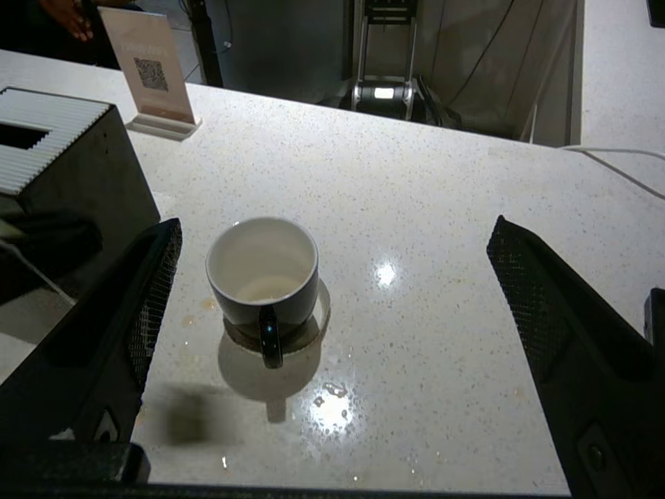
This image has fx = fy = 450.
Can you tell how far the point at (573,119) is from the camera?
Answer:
Roughly 66.8 centimetres.
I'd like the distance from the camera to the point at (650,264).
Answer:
Looks like 45.9 centimetres.
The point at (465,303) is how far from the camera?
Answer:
Somewhere near 43.4 centimetres.
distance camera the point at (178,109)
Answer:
Approximately 62.2 centimetres.
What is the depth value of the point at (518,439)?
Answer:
That's 35.2 centimetres.
